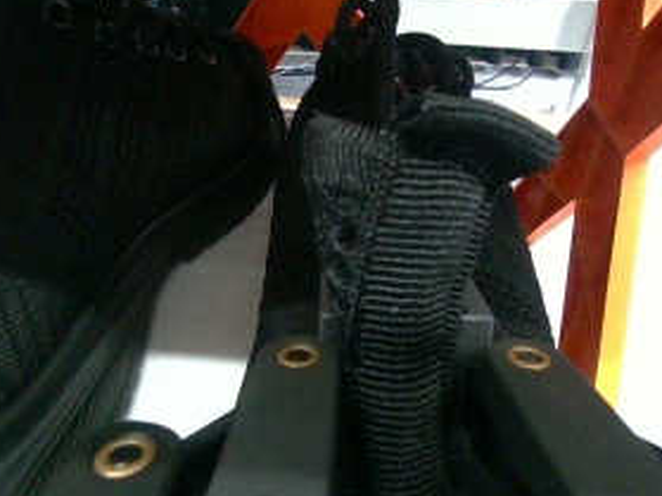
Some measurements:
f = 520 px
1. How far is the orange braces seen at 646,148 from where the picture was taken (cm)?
around 13.1 centimeters
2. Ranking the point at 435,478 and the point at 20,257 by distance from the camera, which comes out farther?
the point at 20,257
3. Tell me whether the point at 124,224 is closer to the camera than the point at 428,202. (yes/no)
no
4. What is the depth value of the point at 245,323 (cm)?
around 19.2 centimeters
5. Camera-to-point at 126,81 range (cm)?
around 17.2 centimeters
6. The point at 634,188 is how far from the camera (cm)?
around 13.7 centimeters
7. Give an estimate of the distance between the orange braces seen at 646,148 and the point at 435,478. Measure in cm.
around 10.3 centimeters
